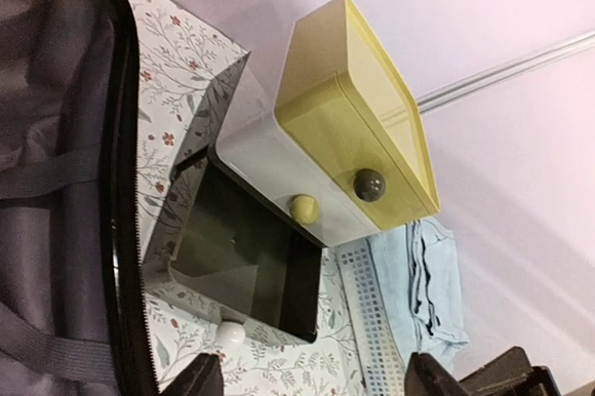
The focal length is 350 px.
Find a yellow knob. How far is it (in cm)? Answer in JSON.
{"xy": [304, 206], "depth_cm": 33.0}
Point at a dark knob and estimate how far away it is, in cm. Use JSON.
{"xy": [368, 183], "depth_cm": 30.1}
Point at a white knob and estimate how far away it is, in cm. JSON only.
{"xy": [231, 334], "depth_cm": 30.0}
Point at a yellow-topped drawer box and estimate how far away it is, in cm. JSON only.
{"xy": [345, 106], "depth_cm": 25.7}
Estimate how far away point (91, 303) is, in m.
0.153
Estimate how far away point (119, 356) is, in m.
0.146
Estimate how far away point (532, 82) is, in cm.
66.4
